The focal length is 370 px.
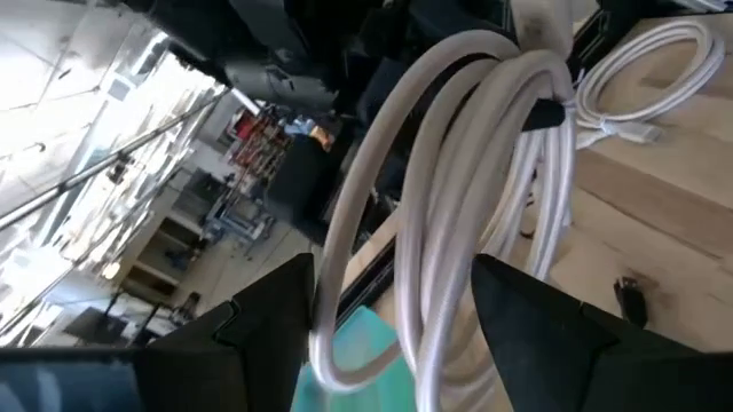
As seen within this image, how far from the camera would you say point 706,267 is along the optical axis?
273 millimetres

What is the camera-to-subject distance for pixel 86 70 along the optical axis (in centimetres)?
377.3

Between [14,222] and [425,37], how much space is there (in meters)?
4.931

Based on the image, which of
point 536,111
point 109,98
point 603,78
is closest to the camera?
point 536,111

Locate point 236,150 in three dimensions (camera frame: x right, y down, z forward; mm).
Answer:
(-1707, -758, 4775)

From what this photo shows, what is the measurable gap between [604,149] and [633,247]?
5.51 inches

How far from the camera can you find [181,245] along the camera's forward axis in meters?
4.831

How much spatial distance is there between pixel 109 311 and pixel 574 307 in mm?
4659

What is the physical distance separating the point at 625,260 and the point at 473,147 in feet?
1.013

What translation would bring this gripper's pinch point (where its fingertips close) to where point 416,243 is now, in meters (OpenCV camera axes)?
(0.003, -0.010, -0.011)

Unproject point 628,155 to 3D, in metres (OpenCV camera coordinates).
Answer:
(0.272, -0.057, 0.385)

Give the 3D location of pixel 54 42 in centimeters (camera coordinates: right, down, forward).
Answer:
(-283.4, -150.0, 330.6)

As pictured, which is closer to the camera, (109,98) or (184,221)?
(109,98)

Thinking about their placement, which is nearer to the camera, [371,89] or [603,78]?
[371,89]

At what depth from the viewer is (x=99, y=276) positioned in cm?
420.7

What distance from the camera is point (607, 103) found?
1.478 feet

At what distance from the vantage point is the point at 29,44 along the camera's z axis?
10.158ft

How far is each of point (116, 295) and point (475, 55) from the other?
16.531 feet

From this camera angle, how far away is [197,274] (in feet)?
15.888

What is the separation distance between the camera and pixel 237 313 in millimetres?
68

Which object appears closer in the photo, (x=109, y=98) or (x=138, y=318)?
(x=138, y=318)

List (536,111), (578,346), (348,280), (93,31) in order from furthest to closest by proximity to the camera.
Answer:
(93,31), (348,280), (536,111), (578,346)

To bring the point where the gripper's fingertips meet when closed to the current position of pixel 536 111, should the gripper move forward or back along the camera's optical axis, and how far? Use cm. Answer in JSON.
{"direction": "forward", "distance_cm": 2.9}

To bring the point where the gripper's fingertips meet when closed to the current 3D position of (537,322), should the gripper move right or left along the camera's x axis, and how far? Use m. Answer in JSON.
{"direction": "right", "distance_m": 0.023}

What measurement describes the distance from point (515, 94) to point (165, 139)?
521.3 centimetres

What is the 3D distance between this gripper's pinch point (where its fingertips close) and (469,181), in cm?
3.3

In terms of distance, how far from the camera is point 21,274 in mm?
3764
